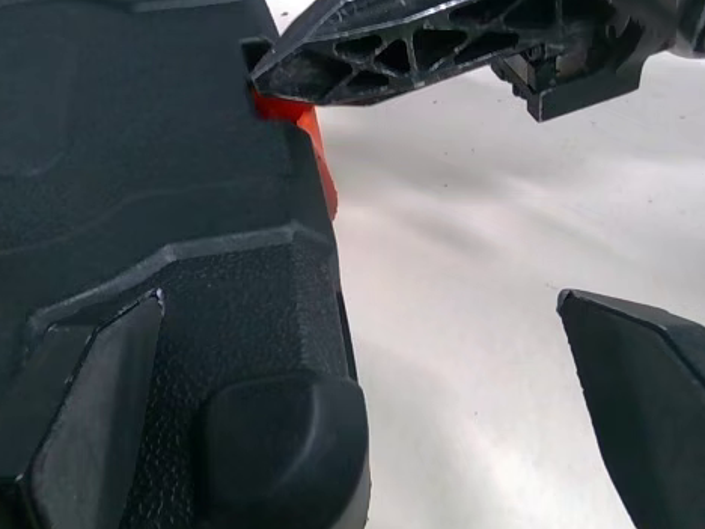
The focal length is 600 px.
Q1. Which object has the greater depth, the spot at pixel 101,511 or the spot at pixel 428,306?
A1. The spot at pixel 428,306 sits farther back.

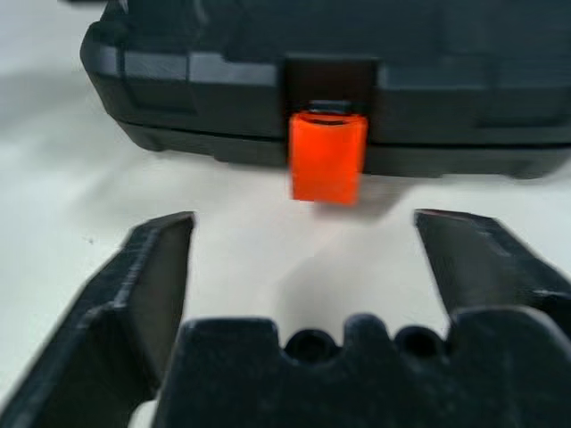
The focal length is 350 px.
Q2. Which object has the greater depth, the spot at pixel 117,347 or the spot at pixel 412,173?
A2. The spot at pixel 412,173 sits farther back.

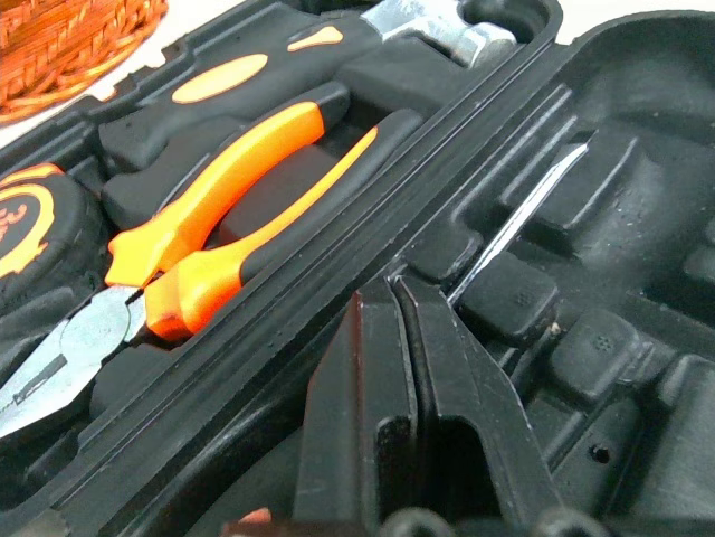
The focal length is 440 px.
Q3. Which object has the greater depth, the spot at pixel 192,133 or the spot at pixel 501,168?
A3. The spot at pixel 192,133 sits farther back.

